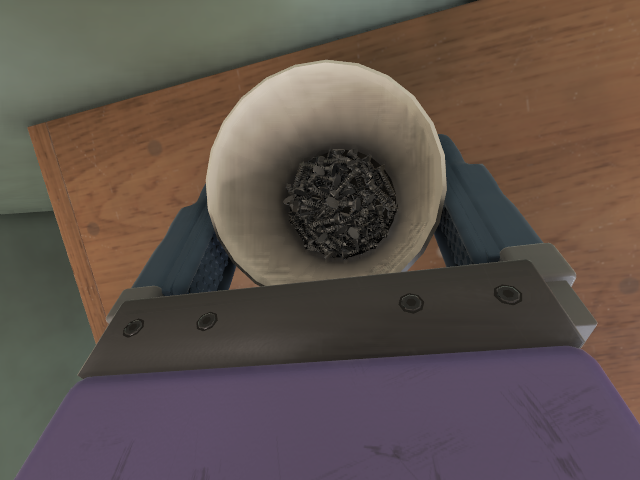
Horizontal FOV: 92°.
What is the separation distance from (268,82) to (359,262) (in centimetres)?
9.3

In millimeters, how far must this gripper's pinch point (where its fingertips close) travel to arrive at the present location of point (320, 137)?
30

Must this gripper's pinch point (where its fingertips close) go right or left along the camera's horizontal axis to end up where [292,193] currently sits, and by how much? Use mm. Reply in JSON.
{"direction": "left", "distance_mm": 20}

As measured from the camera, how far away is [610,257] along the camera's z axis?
208mm

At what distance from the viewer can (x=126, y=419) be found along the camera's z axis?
0.053 m

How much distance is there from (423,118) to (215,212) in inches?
3.15

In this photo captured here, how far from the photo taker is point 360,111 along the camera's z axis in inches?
5.25

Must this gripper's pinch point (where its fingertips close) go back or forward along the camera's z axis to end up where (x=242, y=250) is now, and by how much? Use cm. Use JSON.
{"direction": "back", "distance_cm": 3.0}

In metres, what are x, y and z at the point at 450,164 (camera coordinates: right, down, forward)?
(0.048, -0.028, 0.113)

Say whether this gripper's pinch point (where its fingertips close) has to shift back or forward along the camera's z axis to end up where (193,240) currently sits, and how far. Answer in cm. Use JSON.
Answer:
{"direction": "back", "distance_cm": 4.2}

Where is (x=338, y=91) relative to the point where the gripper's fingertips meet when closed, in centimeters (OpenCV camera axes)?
(0.3, -2.9, -2.9)

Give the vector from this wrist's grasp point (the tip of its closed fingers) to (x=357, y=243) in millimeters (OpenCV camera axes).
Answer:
(17, 31, 23)

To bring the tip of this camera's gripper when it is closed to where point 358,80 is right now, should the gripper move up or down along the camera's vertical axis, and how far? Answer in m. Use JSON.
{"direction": "up", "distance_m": 0.027}

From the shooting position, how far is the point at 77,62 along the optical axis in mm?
178

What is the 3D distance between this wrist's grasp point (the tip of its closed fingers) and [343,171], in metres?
0.031

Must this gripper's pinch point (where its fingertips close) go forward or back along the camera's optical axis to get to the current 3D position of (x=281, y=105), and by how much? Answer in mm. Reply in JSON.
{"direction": "back", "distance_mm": 25}

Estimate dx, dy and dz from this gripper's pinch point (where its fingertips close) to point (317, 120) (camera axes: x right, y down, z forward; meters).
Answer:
(-0.005, -0.027, -0.003)

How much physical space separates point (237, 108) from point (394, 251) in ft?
0.271

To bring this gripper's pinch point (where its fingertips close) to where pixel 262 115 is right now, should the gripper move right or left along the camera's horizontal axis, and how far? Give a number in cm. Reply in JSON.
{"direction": "left", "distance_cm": 2.7}

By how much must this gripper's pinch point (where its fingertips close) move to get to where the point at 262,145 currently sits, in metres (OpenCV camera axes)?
(-0.030, -0.013, -0.011)
